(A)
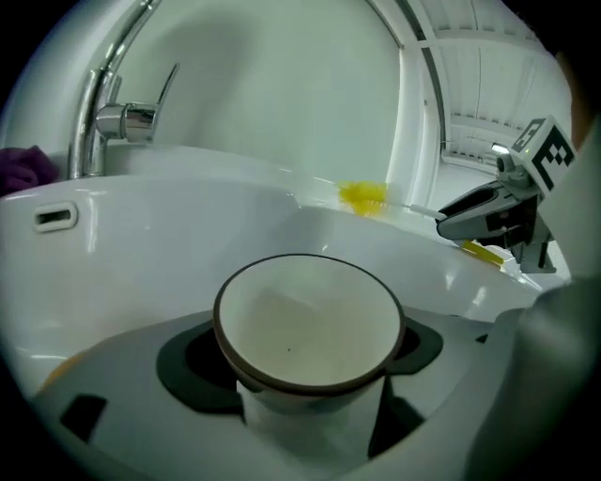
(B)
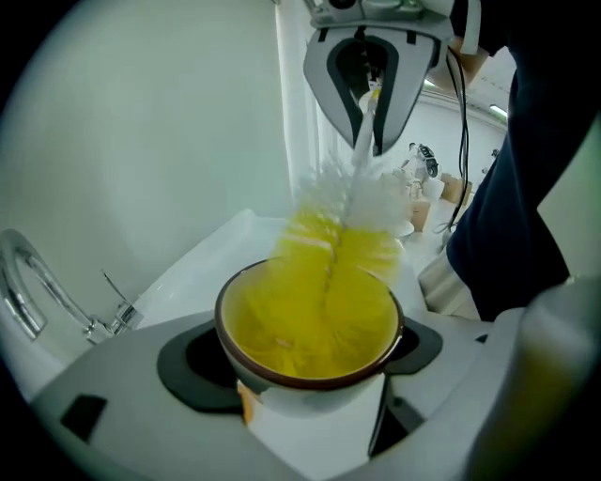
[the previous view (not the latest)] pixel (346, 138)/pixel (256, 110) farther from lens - Pixel (346, 138)
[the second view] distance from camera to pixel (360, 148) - 8cm
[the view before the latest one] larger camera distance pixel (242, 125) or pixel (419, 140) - Pixel (419, 140)
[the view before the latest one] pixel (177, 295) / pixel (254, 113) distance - 41cm
